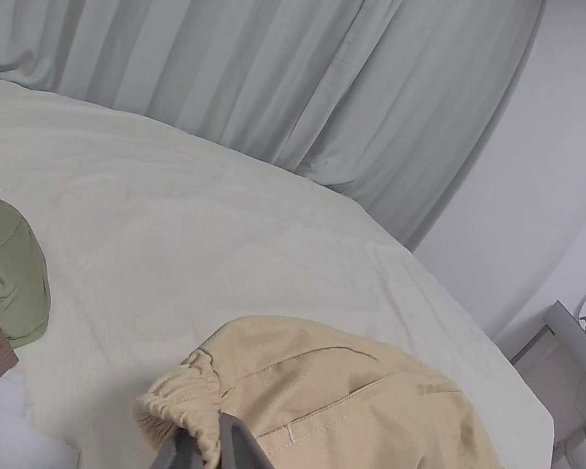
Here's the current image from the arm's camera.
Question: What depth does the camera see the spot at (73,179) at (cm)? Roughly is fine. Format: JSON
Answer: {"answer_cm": 33}

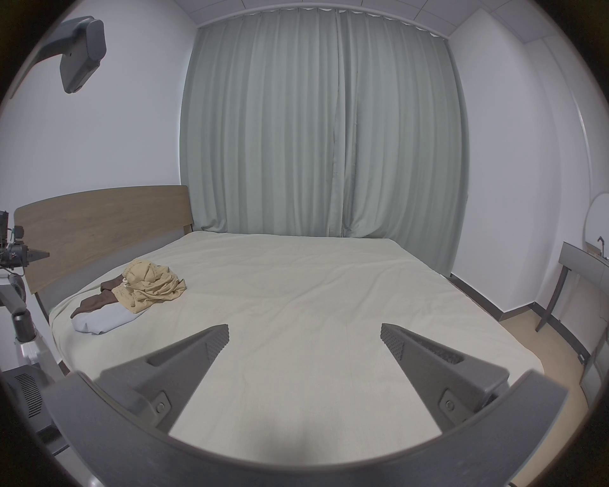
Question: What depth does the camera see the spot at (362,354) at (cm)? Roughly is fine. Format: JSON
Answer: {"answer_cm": 35}

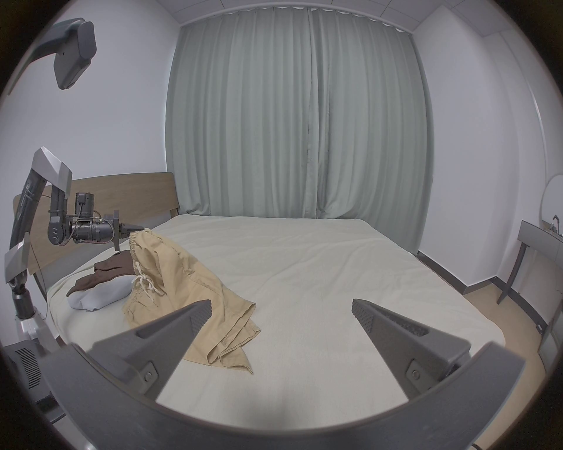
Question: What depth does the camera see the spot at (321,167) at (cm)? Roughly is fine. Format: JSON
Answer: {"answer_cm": 129}

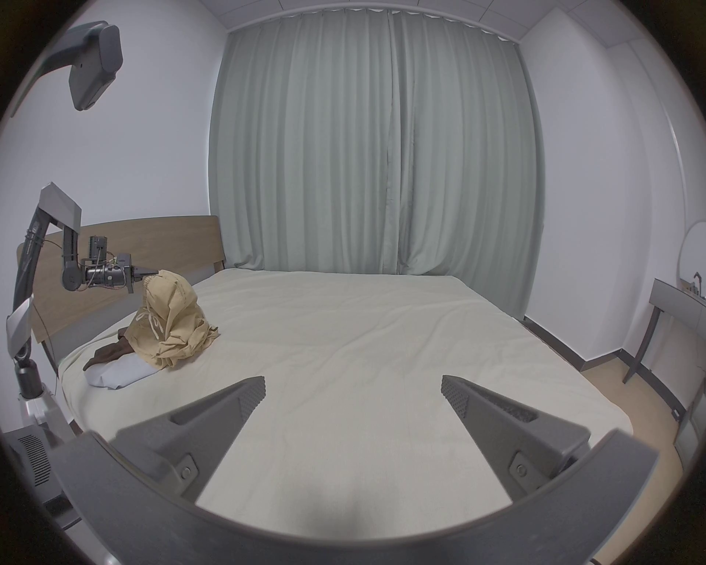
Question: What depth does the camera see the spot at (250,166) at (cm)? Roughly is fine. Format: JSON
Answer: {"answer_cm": 126}

